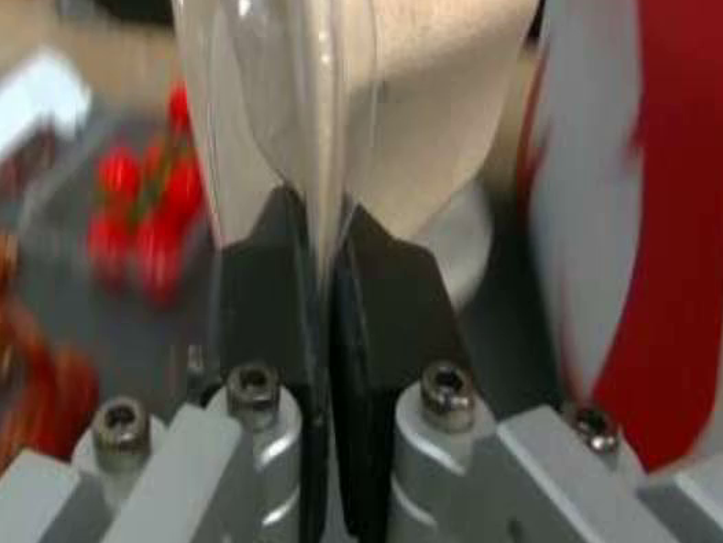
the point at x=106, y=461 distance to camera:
3.3 inches.
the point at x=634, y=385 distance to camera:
9.8 inches.
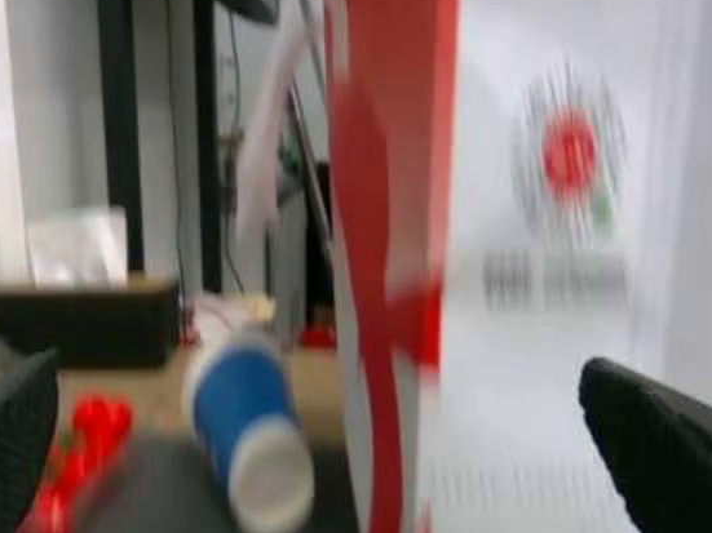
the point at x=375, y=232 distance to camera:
11.6 inches.
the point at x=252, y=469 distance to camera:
16.1 inches.
